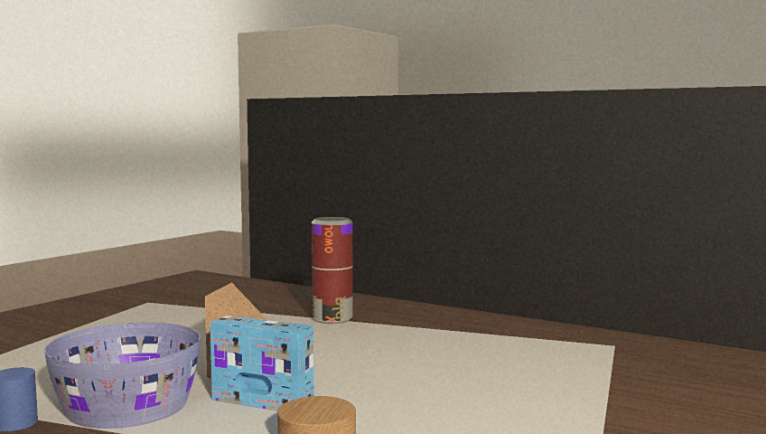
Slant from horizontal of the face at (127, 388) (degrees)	78
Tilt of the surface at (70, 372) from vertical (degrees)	6
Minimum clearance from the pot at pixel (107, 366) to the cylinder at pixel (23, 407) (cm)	1.0
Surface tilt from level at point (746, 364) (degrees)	0
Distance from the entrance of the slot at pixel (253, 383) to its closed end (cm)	1.2
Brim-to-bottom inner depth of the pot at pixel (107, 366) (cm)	5.6
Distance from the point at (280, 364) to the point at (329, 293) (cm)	29.5
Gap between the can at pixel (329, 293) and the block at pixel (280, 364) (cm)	25.2
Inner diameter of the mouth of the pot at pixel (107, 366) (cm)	13.0
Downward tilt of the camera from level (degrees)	7
